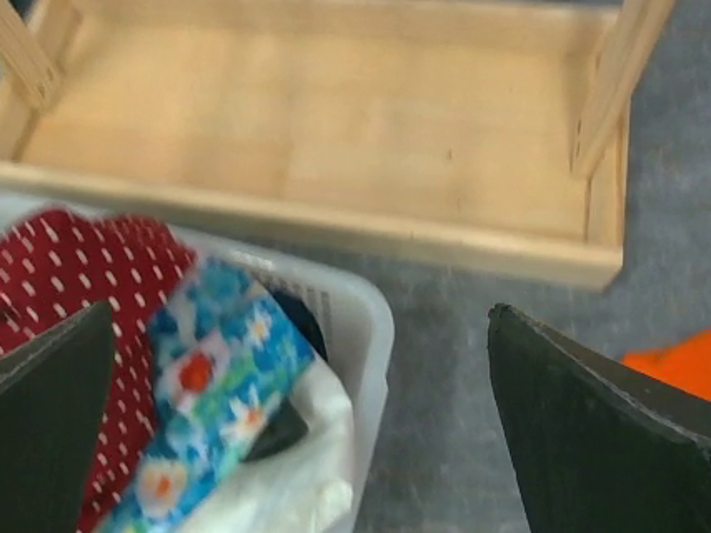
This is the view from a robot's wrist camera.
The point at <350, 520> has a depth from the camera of 38.7 centimeters.
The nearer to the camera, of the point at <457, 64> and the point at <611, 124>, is the point at <611, 124>.
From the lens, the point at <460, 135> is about 58.2 centimeters away.
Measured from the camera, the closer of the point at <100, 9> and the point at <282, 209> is the point at <282, 209>.
